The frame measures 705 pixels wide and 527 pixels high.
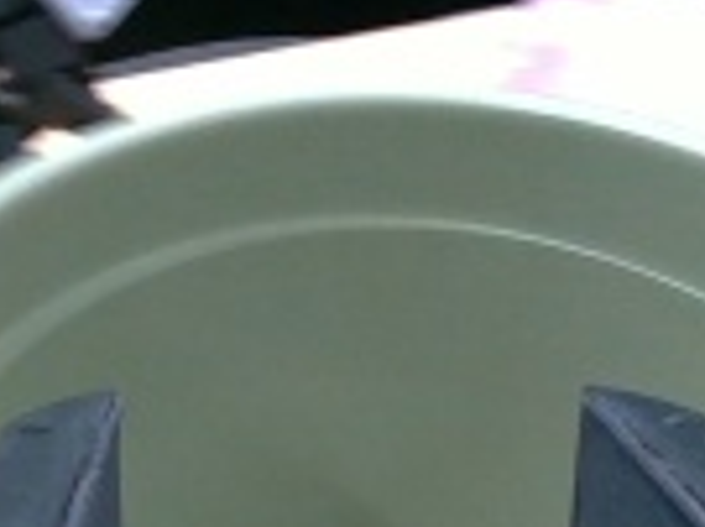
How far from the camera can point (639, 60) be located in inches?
27.21

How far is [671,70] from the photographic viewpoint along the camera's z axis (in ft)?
2.254

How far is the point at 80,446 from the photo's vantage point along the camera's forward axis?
0.090 m

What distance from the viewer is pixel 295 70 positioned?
0.646 meters

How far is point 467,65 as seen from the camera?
2.197ft

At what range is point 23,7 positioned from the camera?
41.9cm
